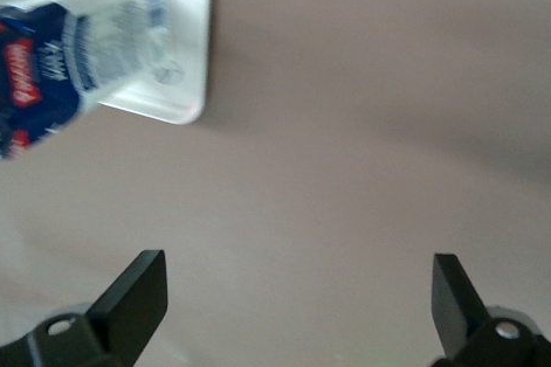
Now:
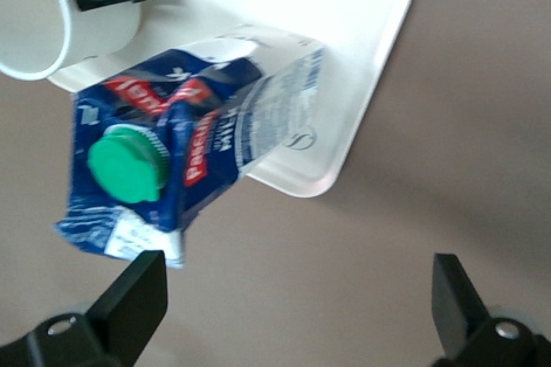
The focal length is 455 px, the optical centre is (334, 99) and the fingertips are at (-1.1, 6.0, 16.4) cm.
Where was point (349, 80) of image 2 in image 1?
[192, 17]
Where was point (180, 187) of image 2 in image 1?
out of view
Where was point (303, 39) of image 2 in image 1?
out of view
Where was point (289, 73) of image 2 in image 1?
[117, 13]
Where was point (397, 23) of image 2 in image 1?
out of view
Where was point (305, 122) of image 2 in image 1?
[164, 57]
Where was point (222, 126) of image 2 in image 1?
[45, 58]
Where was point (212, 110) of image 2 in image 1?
[12, 41]
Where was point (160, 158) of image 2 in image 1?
out of view
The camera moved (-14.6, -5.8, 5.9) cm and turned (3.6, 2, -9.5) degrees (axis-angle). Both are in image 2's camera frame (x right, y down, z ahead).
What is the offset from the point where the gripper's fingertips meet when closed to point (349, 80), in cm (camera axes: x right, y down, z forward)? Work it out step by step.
In image 1: (192, 17)
Lens distortion: small
Without the rotation = (192, 17) rotated by (-3.6, -2, 9.5) degrees = (189, 22)
Shift in x = 189 - 349 = -160 px
Pixels from centre = 189 - 334 = -145 px
Depth = (focal length × move right - pixels from centre × move ahead) / shift = (455 × (-14.6) - (-145) × 5.9) / (-160) = (-6643 - (-855.5)) / (-160) = -5787.5 / (-160) = 36.2 cm
Right of the camera = (x - centre x) × depth / focal length = (349 - 334) × 36.2 / 455 = 1.2 cm
Down from the camera = (y - centre y) × depth / focal length = (80 - 99) × 36.2 / 455 = -1.5 cm
Offset = (right, down, depth) - fingertips = (1.2, -1.5, 36.2) - (-1.1, 6.0, 16.4) = (2.3, -7.5, 19.8) cm
Between the fingers? no
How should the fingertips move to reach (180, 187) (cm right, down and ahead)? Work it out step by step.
In image 1: out of view, so can't triangulate
Estimated depth ≈ 19.3 cm
Right of the camera = (x - centre x) × depth / focal length = (180 - 334) × 19.3 / 455 = -6.5 cm
Down from the camera = (y - centre y) × depth / focal length = (187 - 99) × 19.3 / 455 = 3.7 cm
Offset = (right, down, depth) - fingertips = (-6.5, 3.7, 19.3) - (-1.1, 6.0, 16.4) = (-5.4, -2.3, 2.9) cm
Between the fingers? no
